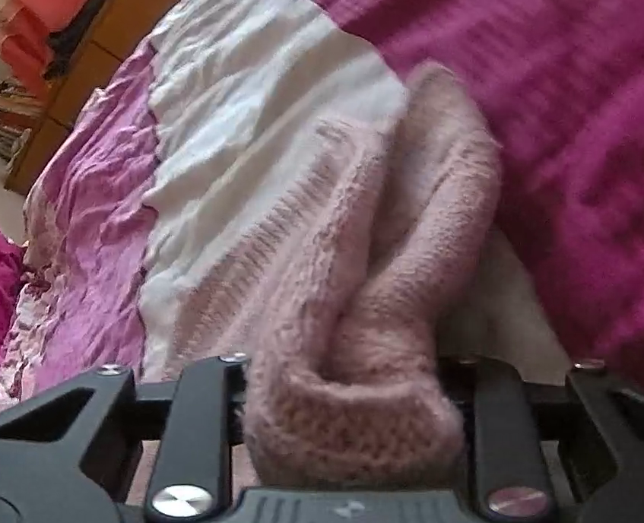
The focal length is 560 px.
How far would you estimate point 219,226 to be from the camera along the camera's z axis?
0.412 m

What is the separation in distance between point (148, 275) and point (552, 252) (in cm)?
42.8

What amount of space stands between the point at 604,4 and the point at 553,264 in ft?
0.317

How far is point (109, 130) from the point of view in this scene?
1013mm

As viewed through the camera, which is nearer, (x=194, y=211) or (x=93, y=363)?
(x=194, y=211)

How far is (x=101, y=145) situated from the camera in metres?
0.985

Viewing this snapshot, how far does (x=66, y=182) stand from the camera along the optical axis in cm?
107.5

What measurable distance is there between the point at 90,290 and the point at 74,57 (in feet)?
6.011

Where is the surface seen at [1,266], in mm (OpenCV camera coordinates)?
(-807, 33, 1265)

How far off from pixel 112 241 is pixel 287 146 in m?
0.461

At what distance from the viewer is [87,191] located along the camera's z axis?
0.905 meters

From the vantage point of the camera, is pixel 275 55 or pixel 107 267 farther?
pixel 107 267

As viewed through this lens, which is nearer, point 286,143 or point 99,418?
point 99,418

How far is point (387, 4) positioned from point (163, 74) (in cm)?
63.8

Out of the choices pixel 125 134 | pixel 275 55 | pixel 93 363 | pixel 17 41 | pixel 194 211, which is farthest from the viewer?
pixel 17 41

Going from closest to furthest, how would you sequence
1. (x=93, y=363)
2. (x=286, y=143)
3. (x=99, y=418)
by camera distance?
(x=99, y=418), (x=286, y=143), (x=93, y=363)

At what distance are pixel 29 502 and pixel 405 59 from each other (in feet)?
0.886

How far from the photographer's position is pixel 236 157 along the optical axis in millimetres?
436

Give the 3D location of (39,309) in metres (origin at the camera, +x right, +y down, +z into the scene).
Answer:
(-0.634, 0.120, 1.159)

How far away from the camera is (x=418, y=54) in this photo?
26.6cm

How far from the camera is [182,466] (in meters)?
0.068

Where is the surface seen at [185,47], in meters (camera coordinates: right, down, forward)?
(-0.220, -0.332, 0.830)

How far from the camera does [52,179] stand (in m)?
1.167
